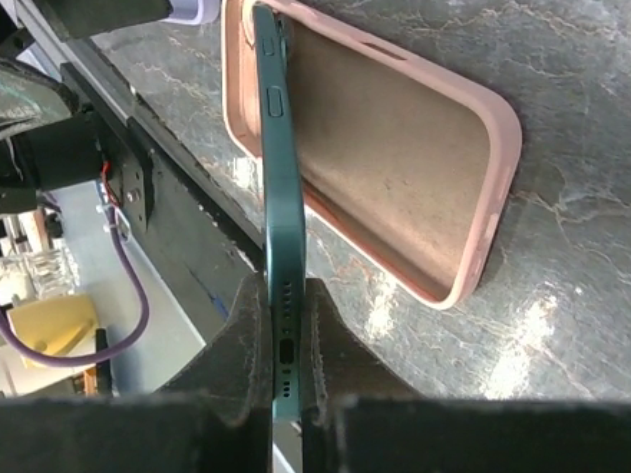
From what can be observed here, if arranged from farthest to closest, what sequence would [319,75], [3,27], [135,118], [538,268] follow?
[135,118]
[3,27]
[319,75]
[538,268]

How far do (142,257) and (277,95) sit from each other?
38.3cm

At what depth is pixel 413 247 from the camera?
0.659ft

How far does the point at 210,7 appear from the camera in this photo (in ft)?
0.848

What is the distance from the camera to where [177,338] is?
48.3 cm

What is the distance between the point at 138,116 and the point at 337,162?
24.3 cm

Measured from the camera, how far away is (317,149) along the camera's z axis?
23.4 centimetres

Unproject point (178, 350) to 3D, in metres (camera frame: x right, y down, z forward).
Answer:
(-0.119, 0.099, 0.490)

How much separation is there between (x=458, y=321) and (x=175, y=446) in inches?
6.91

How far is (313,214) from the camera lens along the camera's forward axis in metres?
0.252

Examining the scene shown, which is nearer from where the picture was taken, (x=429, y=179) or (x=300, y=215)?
(x=300, y=215)

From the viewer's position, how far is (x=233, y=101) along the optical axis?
269 millimetres

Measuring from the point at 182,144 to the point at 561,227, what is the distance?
255 mm

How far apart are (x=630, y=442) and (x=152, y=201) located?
1.367 feet

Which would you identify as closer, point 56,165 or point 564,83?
point 564,83

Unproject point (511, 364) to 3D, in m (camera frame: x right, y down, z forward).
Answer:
(0.063, 0.041, 0.185)

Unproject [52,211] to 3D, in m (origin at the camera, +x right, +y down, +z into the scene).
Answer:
(-0.391, -0.038, 0.817)

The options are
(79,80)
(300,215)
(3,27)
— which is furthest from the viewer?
(79,80)

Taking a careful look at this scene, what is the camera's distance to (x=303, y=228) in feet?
0.357

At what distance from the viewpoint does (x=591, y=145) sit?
0.139m

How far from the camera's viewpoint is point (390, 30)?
0.593ft

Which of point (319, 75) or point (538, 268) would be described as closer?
point (538, 268)

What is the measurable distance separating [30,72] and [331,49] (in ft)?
0.358
